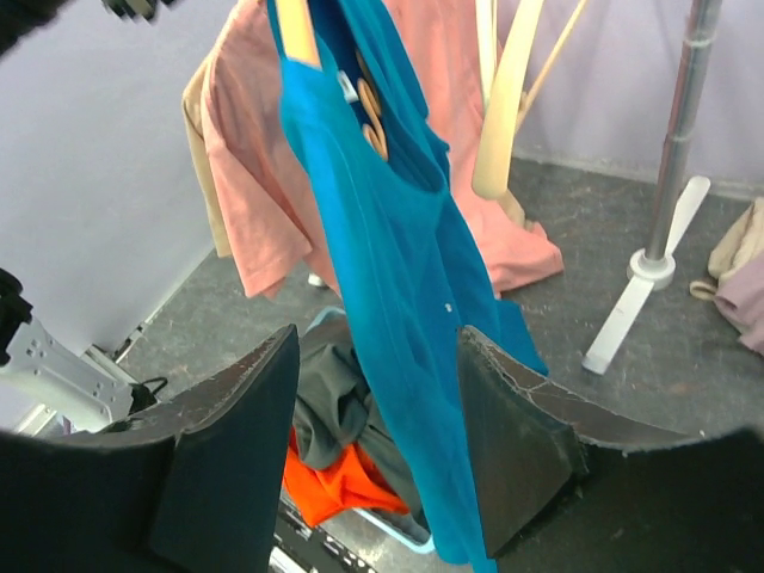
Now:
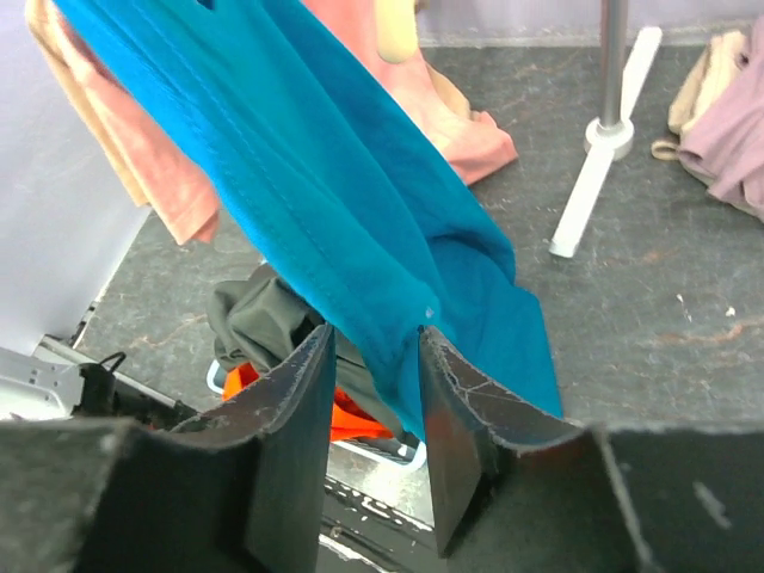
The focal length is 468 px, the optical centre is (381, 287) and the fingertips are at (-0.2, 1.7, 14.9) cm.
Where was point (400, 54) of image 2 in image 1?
[493, 195]
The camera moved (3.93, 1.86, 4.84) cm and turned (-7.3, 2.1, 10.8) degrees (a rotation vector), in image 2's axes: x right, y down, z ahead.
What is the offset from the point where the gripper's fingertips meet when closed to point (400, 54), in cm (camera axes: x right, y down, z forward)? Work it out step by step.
In image 1: (493, 195)
Lens distortion: small
Corrected for the turn = (493, 195) rotated by (7.3, -2.1, -10.8) degrees = (453, 114)
Shift in y = 114 - 54 = 60 px
Pixels from centre = 114 - 287 = -173 px
Depth = (focal length × move down - pixels from centre × move ahead) / shift = (468 × 1.86 - (-173) × 4.84) / 60 = (870.48 - (-837.32)) / 60 = 1707.8 / 60 = 28.5 cm
Right of the camera ≈ 1.2 cm
Down from the camera ≈ -14.4 cm
From the fingertips = (right, down, depth) - fingertips = (1.2, -14.4, 28.5) - (-0.2, 1.7, 14.9) = (1.4, -16.1, 13.6) cm
Between the fingers? no
